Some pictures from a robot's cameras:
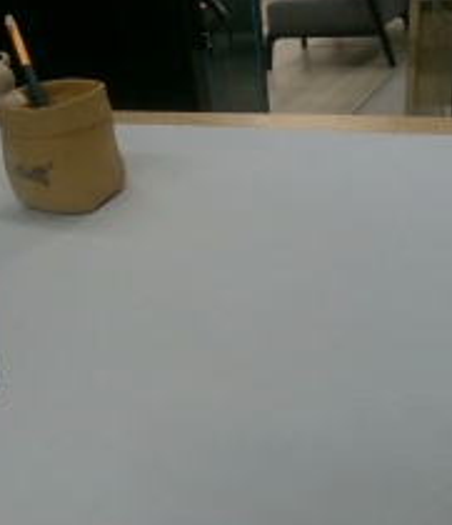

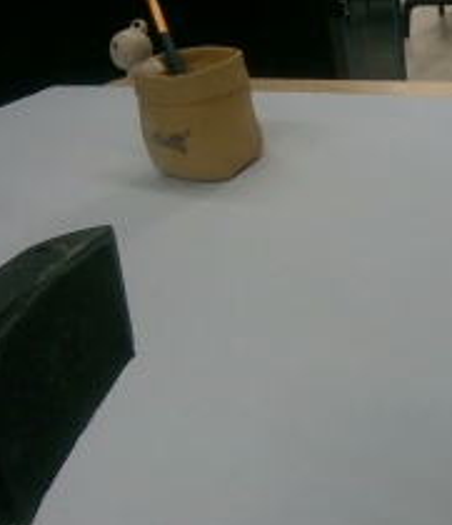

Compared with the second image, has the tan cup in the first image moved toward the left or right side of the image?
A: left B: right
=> A
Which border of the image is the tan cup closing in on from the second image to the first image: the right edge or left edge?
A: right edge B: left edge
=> B
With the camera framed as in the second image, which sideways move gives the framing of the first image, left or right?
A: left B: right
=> B
